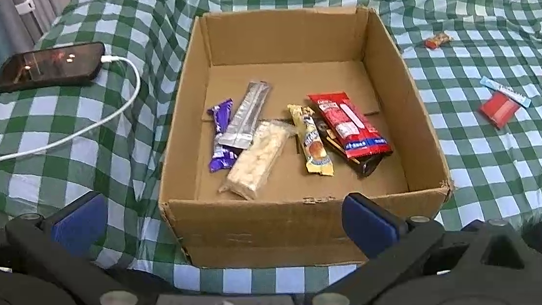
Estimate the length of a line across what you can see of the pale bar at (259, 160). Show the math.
Physical size ≈ 4.1 cm
Edges: (243, 151), (272, 168)
Size in the image = √((272 − 243)² + (168 − 151)²) = 34 px
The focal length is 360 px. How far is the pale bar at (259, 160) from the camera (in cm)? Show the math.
Depth = focal length × physical size ÷ size in the image = 360 × 4.1 ÷ 34 = 43.4 cm
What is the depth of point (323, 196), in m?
0.411
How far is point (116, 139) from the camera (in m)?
0.428
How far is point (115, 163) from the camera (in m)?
0.415
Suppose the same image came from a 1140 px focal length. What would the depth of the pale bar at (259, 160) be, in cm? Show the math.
Depth = focal length × physical size ÷ size in the image = 1140 × 4.1 ÷ 34 = 137.5 cm
